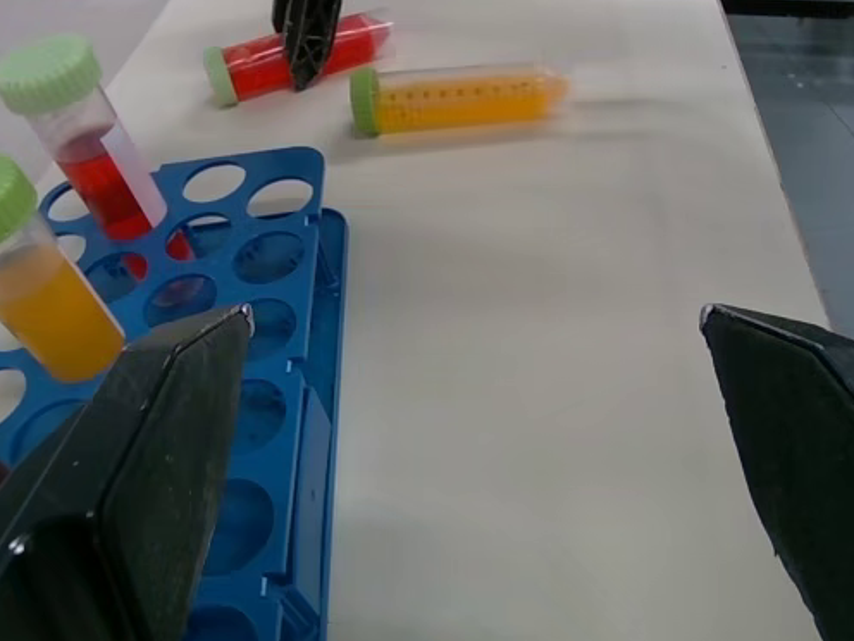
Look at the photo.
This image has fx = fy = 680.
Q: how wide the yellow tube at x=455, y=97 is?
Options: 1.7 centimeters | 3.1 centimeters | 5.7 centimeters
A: 3.1 centimeters
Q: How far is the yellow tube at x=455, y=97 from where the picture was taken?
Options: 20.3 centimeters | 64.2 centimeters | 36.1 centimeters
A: 36.1 centimeters
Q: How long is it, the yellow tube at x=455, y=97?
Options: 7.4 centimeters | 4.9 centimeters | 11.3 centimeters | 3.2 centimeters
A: 11.3 centimeters
